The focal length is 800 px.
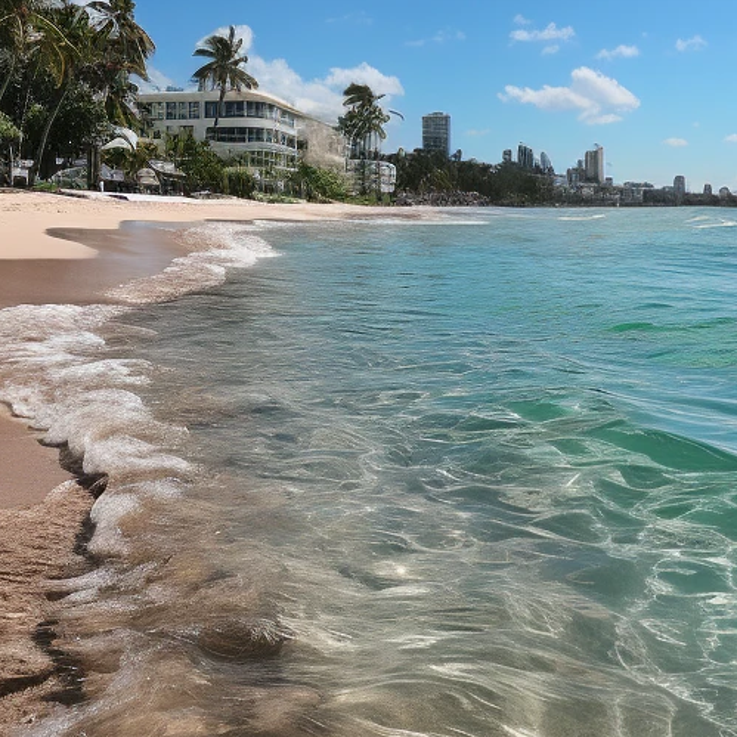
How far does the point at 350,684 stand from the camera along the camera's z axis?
105 inches

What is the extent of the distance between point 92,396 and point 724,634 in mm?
4199

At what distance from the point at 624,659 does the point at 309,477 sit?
6.83ft

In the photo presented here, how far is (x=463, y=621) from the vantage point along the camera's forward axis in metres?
3.11

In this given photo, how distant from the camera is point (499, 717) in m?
2.54

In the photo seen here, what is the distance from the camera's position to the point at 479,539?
387 cm

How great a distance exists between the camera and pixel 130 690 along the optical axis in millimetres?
2508

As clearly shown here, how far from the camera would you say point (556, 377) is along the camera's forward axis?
283 inches

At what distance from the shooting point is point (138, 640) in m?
2.80

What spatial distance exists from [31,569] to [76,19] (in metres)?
46.7

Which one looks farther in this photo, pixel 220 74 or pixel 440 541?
pixel 220 74

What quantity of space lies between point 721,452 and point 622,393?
157 centimetres

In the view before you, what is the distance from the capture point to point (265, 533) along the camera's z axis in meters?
3.73

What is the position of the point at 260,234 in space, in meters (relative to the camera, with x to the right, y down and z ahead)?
(-4.10, -5.16, 30.30)

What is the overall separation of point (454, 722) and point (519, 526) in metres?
1.64

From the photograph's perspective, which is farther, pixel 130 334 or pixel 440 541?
pixel 130 334

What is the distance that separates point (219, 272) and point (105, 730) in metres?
12.8

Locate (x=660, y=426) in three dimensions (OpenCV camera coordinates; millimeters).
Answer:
(2034, 389, 5644)

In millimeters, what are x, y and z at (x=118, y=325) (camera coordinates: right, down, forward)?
(-2697, -477, 8647)

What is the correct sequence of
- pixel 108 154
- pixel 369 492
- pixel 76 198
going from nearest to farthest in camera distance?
pixel 369 492 → pixel 76 198 → pixel 108 154

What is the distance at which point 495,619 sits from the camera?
313cm

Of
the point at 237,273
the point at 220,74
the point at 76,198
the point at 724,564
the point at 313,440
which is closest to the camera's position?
the point at 724,564

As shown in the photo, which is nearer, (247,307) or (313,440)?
(313,440)
